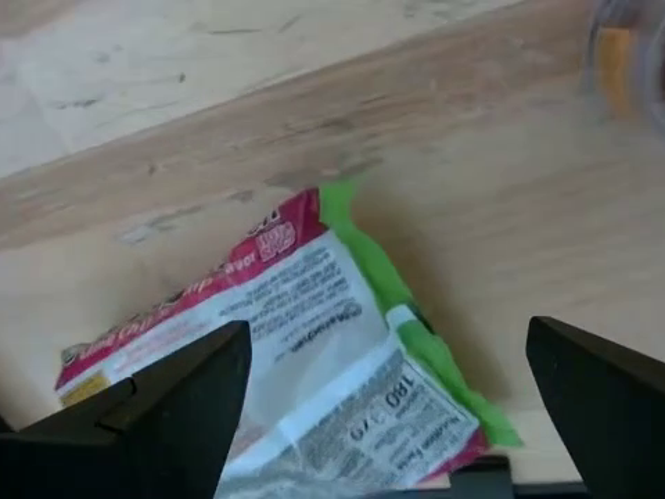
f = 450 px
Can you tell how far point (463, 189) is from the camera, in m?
0.134 meters

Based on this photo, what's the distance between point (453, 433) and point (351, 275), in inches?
2.8 inches

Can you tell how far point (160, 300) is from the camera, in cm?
18.4 centimeters

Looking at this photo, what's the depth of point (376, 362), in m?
0.127 meters

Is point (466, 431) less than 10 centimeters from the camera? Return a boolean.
False

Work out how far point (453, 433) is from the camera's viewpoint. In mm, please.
149 millimeters

